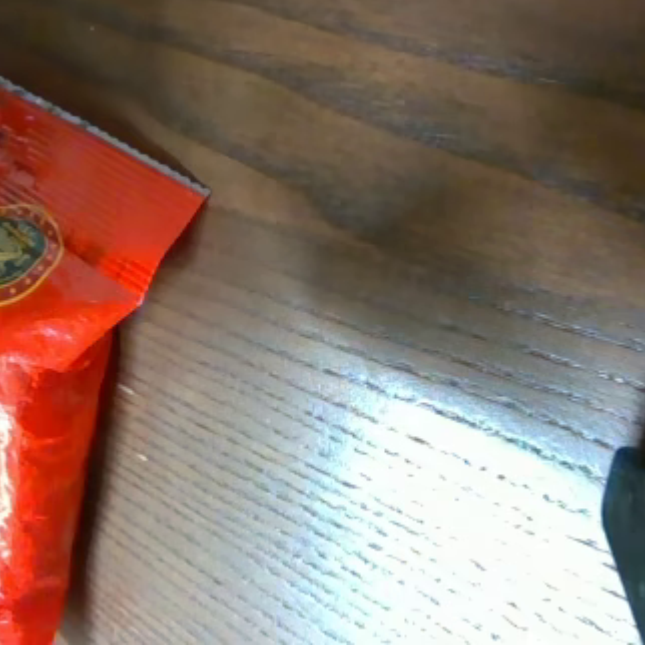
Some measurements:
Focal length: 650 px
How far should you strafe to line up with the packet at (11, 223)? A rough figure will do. left by 60 mm
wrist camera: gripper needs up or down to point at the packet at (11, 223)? up
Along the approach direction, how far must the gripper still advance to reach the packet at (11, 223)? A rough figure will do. about 70 mm
